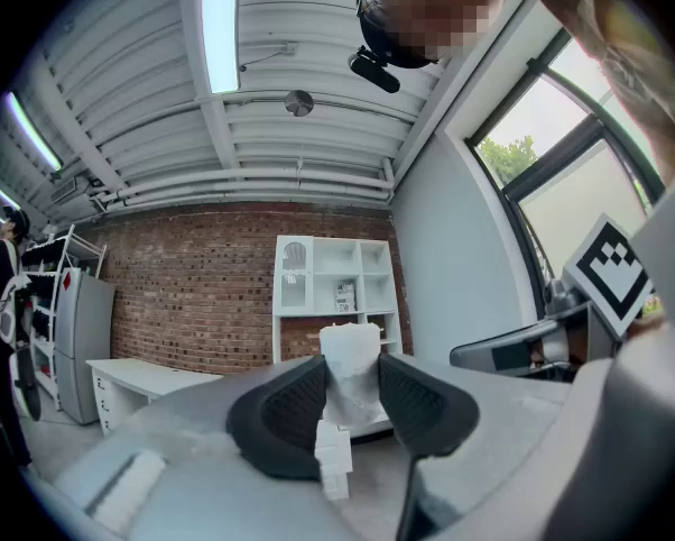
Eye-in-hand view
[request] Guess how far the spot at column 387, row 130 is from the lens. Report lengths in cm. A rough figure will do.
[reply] Approximately 137 cm.
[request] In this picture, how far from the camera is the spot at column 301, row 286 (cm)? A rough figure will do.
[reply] Approximately 128 cm.
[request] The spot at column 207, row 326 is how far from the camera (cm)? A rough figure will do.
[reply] Approximately 133 cm.
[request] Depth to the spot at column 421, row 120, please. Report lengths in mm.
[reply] Approximately 1146 mm.
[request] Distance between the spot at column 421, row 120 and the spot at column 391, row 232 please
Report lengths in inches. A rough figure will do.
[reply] Approximately 49 in.
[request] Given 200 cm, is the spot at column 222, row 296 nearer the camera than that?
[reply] Yes.
